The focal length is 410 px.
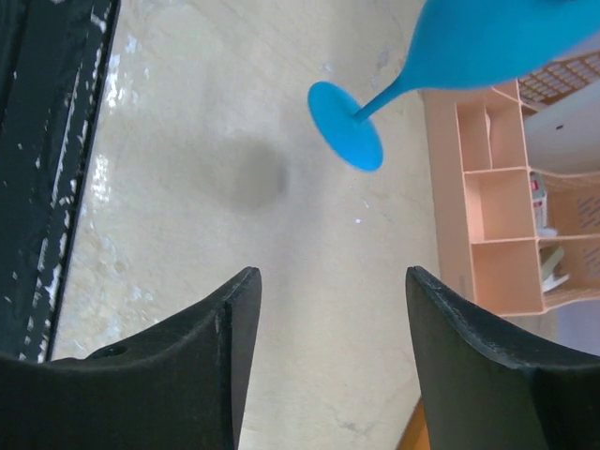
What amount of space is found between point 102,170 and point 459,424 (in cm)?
25.8

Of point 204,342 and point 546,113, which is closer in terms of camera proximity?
point 204,342

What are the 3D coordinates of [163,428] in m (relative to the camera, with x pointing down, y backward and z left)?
(0.033, -0.068, 0.022)

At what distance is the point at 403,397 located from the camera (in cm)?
40.1

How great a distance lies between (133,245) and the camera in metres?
0.275

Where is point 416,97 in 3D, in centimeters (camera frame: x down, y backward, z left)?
(-15.3, -48.2, -14.1)

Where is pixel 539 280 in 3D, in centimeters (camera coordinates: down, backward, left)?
(6.2, -42.7, -26.6)

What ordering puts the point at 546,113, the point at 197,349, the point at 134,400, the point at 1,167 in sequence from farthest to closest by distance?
1. the point at 546,113
2. the point at 1,167
3. the point at 197,349
4. the point at 134,400

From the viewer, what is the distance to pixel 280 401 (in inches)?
12.62

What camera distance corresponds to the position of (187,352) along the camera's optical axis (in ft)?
0.256

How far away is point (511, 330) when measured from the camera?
8.4 cm

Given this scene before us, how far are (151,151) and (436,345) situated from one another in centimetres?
24.7

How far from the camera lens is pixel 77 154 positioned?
26.1 centimetres

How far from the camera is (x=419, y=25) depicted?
226 millimetres

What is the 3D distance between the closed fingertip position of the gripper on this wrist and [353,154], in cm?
13.9

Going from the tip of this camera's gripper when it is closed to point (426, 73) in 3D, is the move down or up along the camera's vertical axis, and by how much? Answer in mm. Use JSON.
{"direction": "up", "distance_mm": 105}

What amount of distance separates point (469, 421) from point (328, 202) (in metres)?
0.307

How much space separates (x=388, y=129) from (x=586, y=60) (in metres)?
0.325

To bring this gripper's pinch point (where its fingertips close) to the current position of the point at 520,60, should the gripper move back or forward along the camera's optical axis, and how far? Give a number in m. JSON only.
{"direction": "forward", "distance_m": 0.054}

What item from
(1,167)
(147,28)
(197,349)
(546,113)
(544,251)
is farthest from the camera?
(544,251)

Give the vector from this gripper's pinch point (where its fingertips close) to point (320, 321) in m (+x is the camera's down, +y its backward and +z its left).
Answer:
(0.066, -0.205, -0.006)

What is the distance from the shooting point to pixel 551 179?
1.711 feet

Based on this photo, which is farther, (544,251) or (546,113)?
(544,251)

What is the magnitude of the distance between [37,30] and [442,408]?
0.973ft

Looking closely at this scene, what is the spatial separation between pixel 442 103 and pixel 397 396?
0.329 metres

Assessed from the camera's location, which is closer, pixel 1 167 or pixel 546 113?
pixel 1 167

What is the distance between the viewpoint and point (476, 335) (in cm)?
8.1
